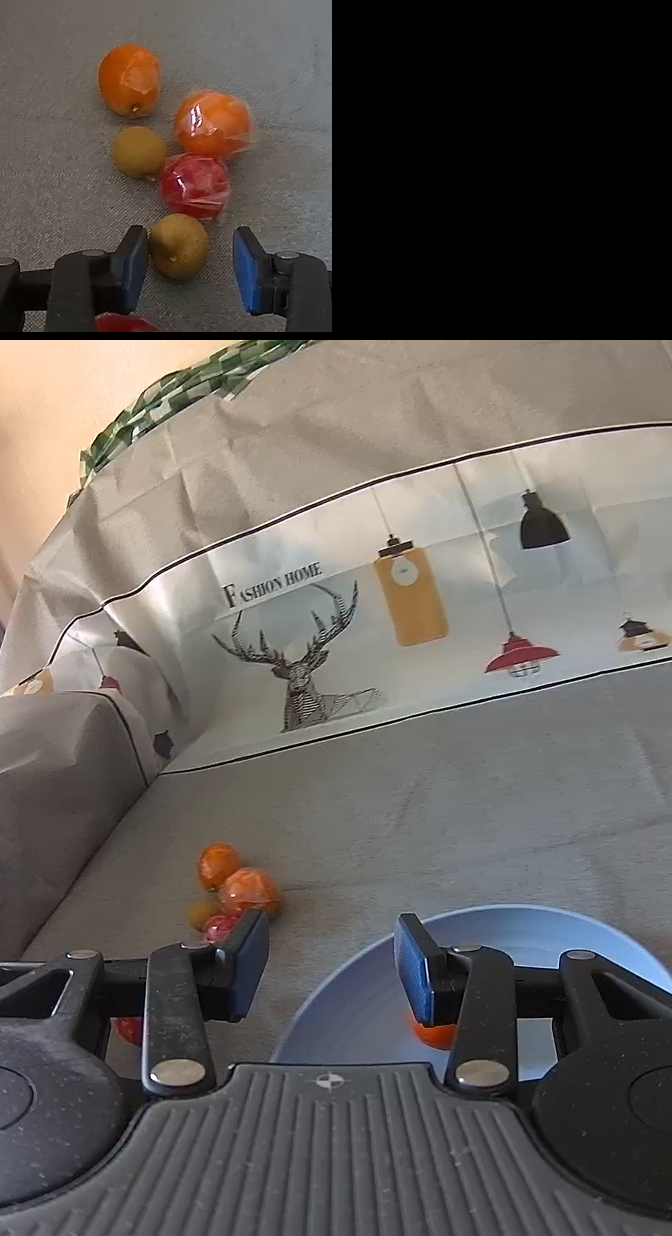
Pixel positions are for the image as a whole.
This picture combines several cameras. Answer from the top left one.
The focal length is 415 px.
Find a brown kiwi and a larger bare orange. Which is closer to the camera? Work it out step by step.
Brown kiwi: at (178, 246), depth ≈ 16.4 cm
Larger bare orange: at (130, 79), depth ≈ 21.0 cm
Depths: 16.4 < 21.0
Closer to the camera: brown kiwi
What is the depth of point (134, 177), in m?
0.197
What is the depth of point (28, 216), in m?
0.177
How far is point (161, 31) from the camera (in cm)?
28.5
